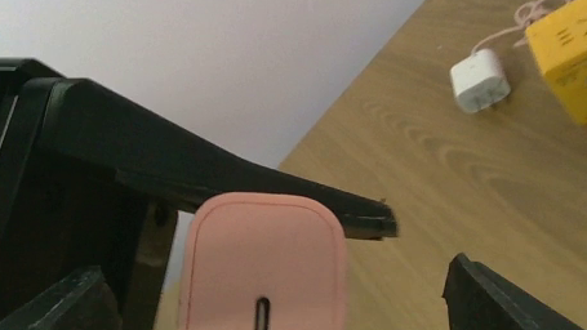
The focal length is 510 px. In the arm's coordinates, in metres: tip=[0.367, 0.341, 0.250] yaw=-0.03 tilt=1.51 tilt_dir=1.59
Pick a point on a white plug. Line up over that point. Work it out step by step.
White plug: at (479, 81)
Going straight down, the gripper lands at: (282, 292)
Offset right in the picture ~ 0.045 m
Offset up in the picture ~ 0.320 m
Picture right, in the arm's axes = (cos(yaw), sin(yaw)) = (cos(-0.03), sin(-0.03)) = (1.000, -0.030)
Picture up, in the arm's axes = (-sin(yaw), cos(yaw)) = (0.030, 1.000)
Move = offset right * picture right + offset up * picture up = 0.045 * (1.000, -0.030) + 0.320 * (0.030, 1.000) = (0.055, 0.319) m
Target = tip + move = (0.367, 0.341) + (0.055, 0.319) = (0.422, 0.660) m
Distance to move = sqrt(0.055**2 + 0.319**2) = 0.324 m
Lined up to begin with (within 0.02 m)? 0.324 >= 0.02, so no
